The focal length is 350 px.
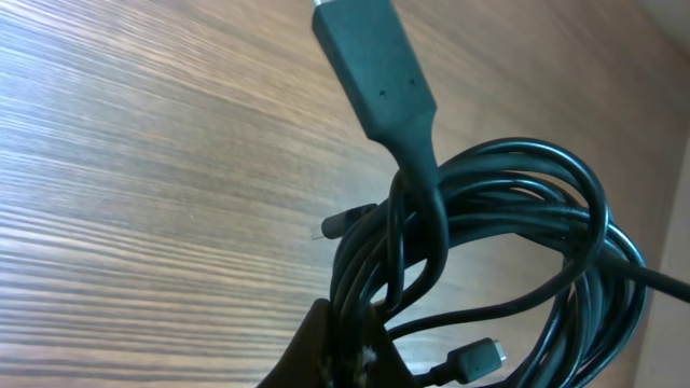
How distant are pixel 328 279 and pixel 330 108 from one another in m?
0.169

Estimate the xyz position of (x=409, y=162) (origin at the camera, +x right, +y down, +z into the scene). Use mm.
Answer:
(15, -8, 85)

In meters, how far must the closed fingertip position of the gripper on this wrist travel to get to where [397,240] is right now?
0.026

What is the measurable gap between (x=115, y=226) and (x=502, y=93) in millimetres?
444

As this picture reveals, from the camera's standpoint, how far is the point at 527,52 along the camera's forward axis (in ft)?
1.509

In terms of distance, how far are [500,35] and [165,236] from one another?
0.440 metres

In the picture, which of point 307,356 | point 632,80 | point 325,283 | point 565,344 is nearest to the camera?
point 307,356

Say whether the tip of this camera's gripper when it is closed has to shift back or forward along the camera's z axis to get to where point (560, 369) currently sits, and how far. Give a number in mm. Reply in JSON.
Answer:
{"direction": "forward", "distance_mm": 31}

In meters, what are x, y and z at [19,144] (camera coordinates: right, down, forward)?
(-0.221, -0.034, 0.234)

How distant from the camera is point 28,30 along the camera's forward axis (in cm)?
23.2

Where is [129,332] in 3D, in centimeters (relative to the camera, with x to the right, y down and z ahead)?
(-17.1, 10.9, 27.4)

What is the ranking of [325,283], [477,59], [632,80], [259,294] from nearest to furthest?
[259,294] → [325,283] → [477,59] → [632,80]

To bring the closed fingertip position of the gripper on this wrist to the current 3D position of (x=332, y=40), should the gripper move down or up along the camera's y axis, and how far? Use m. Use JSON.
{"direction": "up", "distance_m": 0.067}

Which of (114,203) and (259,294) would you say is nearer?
(114,203)

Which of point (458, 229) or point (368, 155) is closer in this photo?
point (458, 229)

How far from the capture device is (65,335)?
254mm

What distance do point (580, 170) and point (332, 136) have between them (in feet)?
0.840

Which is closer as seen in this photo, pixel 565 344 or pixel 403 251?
pixel 403 251

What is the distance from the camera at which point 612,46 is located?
552mm

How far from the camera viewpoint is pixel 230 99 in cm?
29.4

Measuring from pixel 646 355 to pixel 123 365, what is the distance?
34.47 inches

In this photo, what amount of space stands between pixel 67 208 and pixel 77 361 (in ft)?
0.379

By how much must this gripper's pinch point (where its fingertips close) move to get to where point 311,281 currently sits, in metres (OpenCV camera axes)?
(-0.033, 0.051, 0.247)

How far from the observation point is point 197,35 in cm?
27.9

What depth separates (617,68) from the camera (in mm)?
562

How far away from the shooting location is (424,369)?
0.421 meters

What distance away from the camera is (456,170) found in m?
0.101
